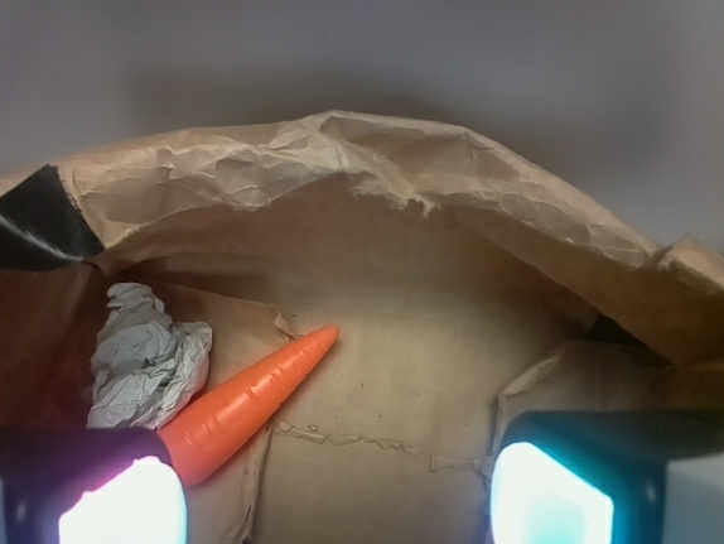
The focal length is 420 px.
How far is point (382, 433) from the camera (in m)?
0.189
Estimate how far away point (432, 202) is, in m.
0.107
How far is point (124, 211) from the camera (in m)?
0.106
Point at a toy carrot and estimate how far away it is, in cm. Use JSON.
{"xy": [245, 402], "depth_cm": 17.6}
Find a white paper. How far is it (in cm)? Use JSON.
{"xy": [143, 360], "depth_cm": 17.5}
